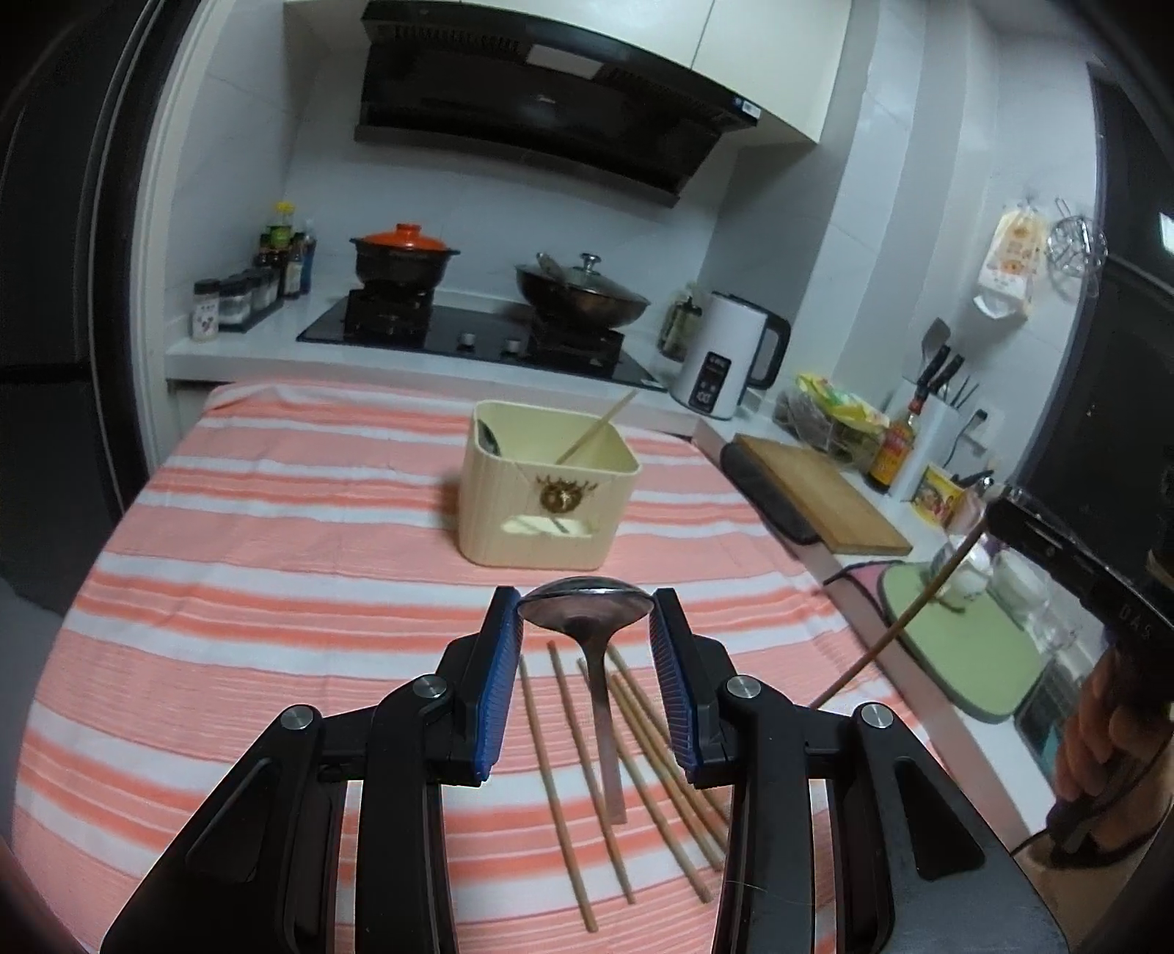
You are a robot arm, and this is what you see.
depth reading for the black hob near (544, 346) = 38.2 in.
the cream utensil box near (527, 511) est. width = 6.3 in.
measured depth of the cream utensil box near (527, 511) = 16.4 in.
